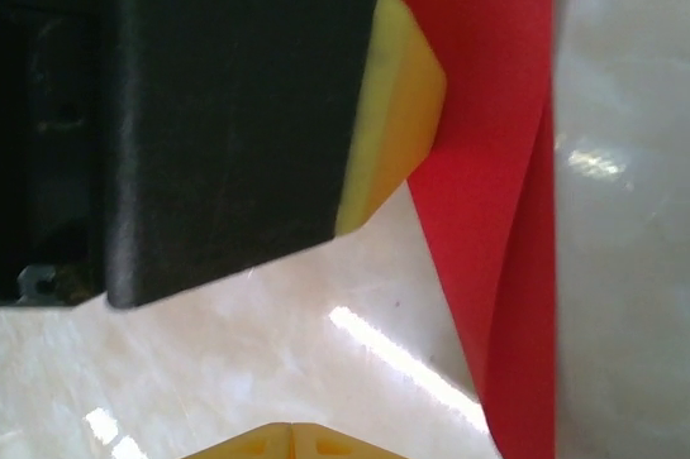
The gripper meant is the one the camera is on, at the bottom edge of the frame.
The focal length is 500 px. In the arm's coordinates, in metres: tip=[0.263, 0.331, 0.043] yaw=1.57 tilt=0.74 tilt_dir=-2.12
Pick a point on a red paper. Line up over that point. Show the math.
Red paper: at (483, 190)
Spot straight below the gripper: (378, 393)
Gap right in the image ≈ 0.023 m
Gap up in the image ≈ 0.048 m
Image right, in the arm's axes = (cos(yaw), sin(yaw)) = (cos(1.57), sin(1.57)) = (0.001, 1.000)
Image up, in the arm's axes = (-sin(yaw), cos(yaw)) = (-1.000, 0.001)
Move = gap right * image right + gap up * image up = 0.023 * (0.001, 1.000) + 0.048 * (-1.000, 0.001) = (-0.048, 0.023) m
New position = tip + move = (0.263, 0.331) + (-0.048, 0.023) = (0.215, 0.354) m
Distance to move = sqrt((-0.048)^2 + 0.023^2) = 0.053 m
Already lined up (within 0.02 m)? 0.053 >= 0.02, so no
